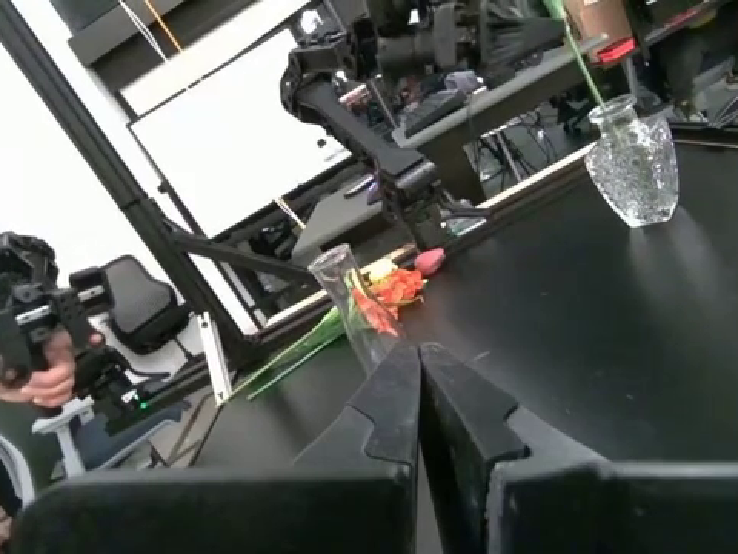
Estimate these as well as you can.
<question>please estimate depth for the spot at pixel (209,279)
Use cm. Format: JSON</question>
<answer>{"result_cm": 79.9}</answer>
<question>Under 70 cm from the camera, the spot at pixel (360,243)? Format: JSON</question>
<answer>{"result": false}</answer>
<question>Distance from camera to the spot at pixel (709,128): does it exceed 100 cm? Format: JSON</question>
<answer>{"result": false}</answer>
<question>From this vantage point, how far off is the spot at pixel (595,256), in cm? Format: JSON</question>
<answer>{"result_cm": 51.1}</answer>
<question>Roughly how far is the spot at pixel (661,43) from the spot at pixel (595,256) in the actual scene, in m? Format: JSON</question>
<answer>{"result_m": 2.500}</answer>
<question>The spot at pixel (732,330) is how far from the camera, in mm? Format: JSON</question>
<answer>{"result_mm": 325}</answer>
